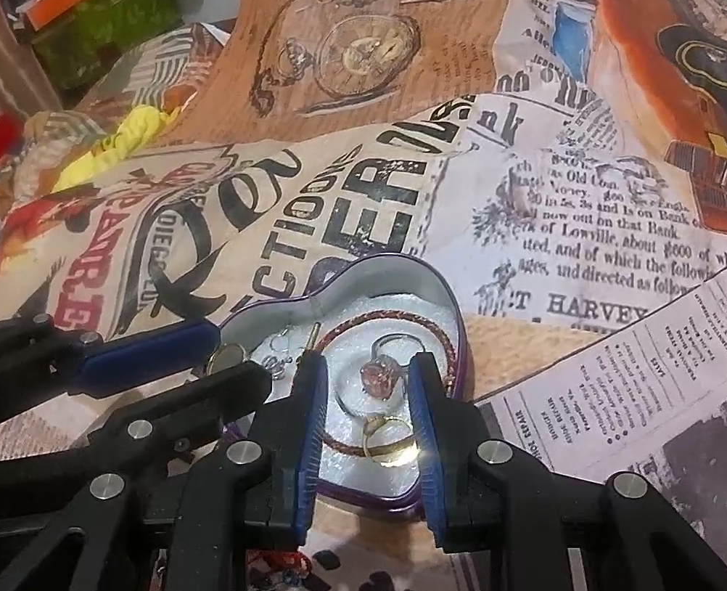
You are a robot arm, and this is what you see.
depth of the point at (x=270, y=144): 0.427 m
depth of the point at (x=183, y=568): 0.053 m
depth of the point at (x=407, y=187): 0.230 m
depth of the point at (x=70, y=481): 0.081 m
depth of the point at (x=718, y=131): 0.337 m
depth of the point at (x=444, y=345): 0.160 m
